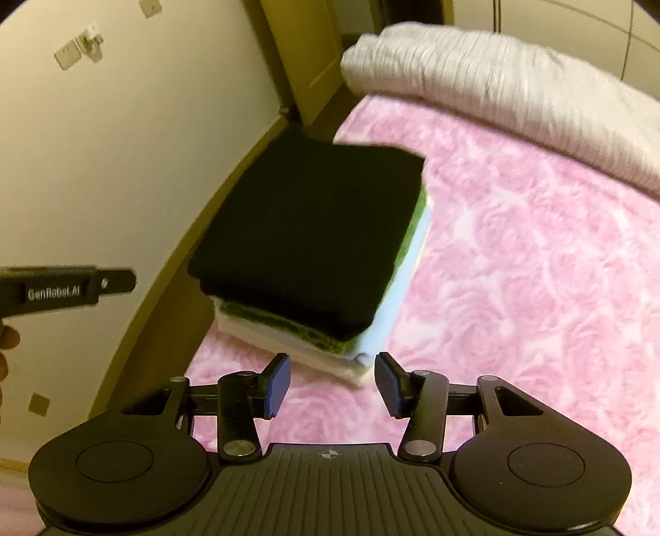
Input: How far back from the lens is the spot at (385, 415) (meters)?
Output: 0.352
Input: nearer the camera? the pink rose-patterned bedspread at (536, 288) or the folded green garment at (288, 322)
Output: folded green garment
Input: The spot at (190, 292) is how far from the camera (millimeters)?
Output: 1145
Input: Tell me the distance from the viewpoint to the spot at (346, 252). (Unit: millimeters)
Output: 300
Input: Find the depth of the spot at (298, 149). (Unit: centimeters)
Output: 36.9
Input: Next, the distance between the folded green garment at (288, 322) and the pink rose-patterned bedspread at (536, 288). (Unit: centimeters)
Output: 36.5
